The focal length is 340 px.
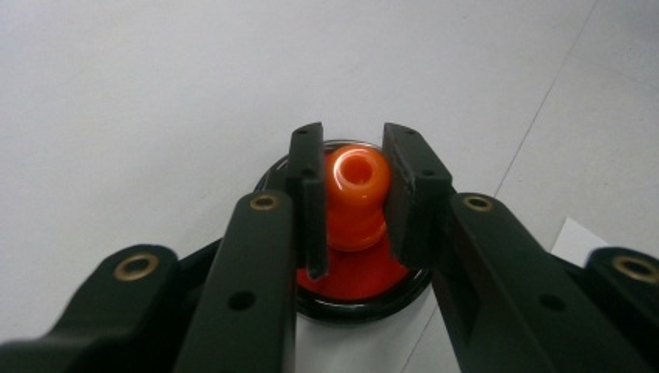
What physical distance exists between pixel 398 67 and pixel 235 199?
0.350 ft

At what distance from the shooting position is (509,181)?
0.461 ft

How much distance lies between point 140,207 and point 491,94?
16.6 cm

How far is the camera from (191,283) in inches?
2.64

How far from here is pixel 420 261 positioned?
85mm

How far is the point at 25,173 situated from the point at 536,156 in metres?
0.21

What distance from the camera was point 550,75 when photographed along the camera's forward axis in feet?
0.57

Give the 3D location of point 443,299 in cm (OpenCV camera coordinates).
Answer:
(2.6, 2.6, 7.7)

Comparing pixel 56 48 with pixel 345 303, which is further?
pixel 56 48

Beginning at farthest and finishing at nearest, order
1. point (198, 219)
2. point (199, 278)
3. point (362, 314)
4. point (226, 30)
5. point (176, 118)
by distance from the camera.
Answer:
1. point (226, 30)
2. point (176, 118)
3. point (198, 219)
4. point (362, 314)
5. point (199, 278)

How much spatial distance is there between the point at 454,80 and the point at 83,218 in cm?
17.5

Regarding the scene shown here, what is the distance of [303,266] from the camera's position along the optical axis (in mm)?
83

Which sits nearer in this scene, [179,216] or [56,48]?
[179,216]

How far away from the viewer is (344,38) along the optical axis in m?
0.18

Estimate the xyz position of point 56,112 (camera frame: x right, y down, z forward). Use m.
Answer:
(-0.122, -0.033, 0.150)

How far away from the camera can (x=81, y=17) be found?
0.604ft

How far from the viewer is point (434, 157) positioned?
86 millimetres

